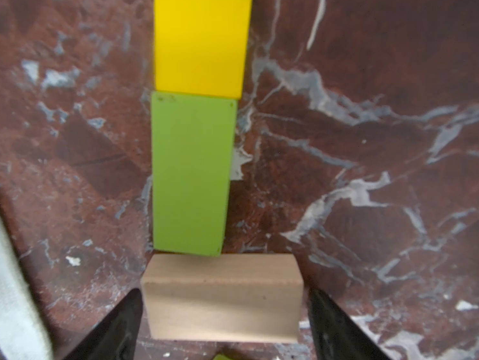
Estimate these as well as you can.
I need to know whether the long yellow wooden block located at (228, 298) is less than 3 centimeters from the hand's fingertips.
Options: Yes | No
Yes
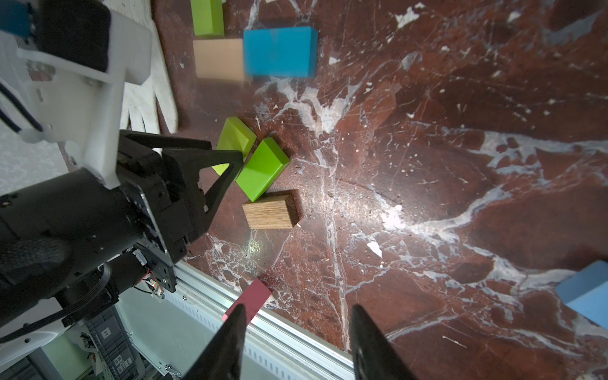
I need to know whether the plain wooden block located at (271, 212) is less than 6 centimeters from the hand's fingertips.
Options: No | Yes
No
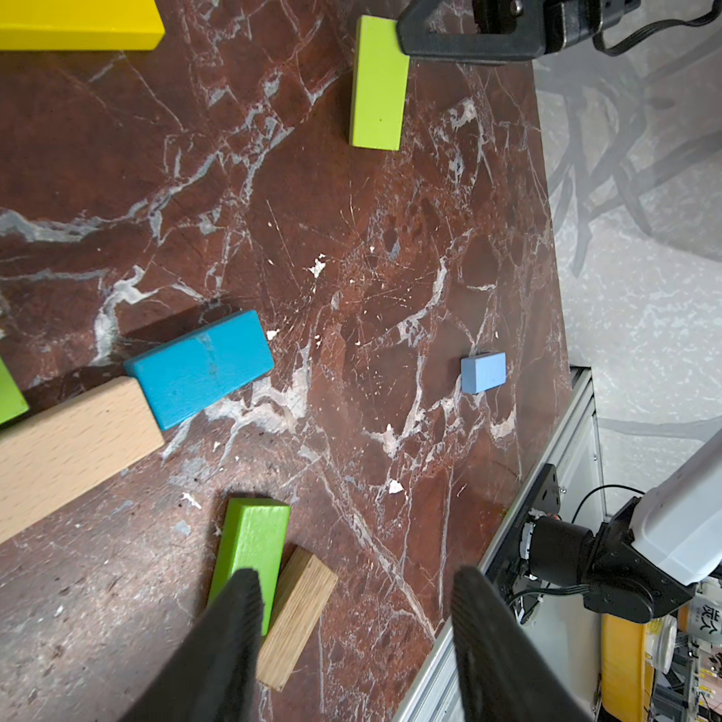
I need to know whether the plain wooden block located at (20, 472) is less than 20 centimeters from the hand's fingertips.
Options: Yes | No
Yes
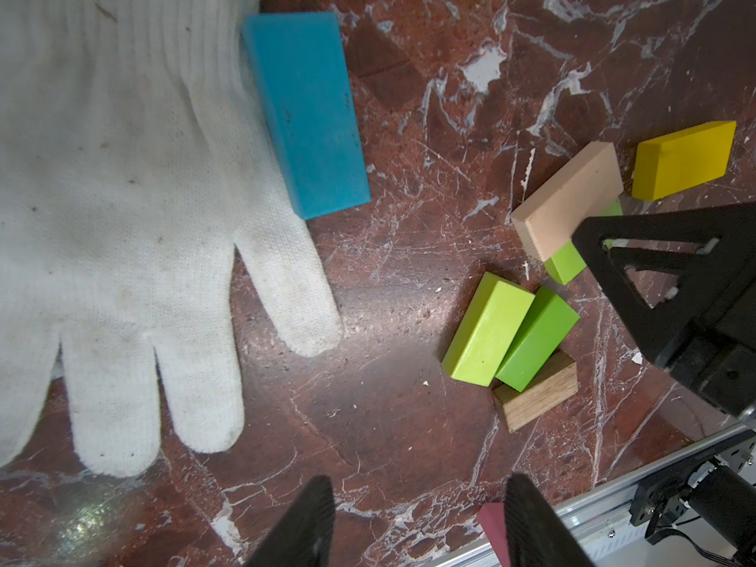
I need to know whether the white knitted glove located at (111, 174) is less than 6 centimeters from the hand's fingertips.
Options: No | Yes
No
